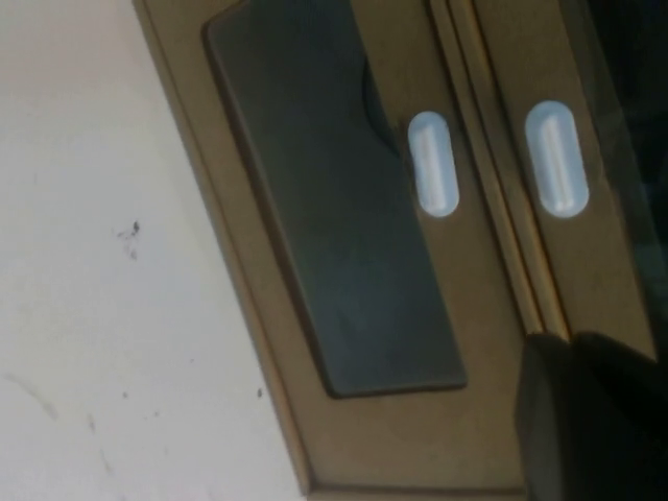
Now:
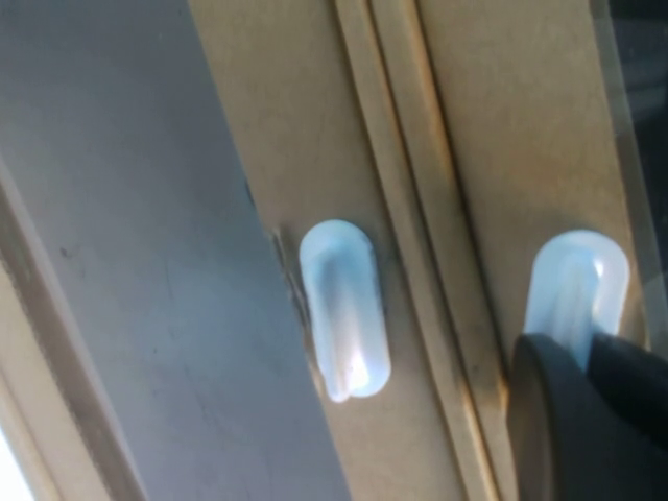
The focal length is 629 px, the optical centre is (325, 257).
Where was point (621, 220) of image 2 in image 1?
[574, 94]
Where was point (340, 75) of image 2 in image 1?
[427, 34]
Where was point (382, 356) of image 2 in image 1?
[454, 188]
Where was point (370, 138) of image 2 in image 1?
[443, 65]
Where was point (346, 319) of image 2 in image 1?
[433, 168]
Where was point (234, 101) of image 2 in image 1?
[373, 54]
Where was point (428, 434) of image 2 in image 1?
[482, 235]
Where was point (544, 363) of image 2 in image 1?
on the gripper
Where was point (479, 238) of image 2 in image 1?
[503, 113]
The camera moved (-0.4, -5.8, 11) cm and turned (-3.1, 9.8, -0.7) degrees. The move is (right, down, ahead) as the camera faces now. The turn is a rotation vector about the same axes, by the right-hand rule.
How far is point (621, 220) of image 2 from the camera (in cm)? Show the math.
Same point in image 1: (574, 94)
Lens distortion: small
With the camera's turn undone = (574, 94) rotated by (3.1, -9.8, 0.7) degrees = (461, 69)
Disparity in x = 461 - 621 = -160 px
Pixels from centre = 461 - 325 = 136 px
Depth = (focal length × move right - pixels from centre × move ahead) / disparity = (629 × (-0.4) - 136 × 11) / (-160) = (-251.6 - 1496) / (-160) = -1747.6 / (-160) = 10.9 cm
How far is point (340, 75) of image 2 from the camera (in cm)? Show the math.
Same point in image 1: (427, 34)
Lens distortion: small
With the camera's turn undone = (427, 34) rotated by (3.1, -9.8, 0.7) degrees = (322, -1)
Disparity in y = -1 - 75 = -76 px
Pixels from centre = -1 - 257 = -258 px
Depth = (focal length × move down - pixels from centre × move ahead) / disparity = (629 × (-5.8) - (-258) × 11) / (-76) = (-3648.2 - (-2838)) / (-76) = -810.2 / (-76) = 10.7 cm
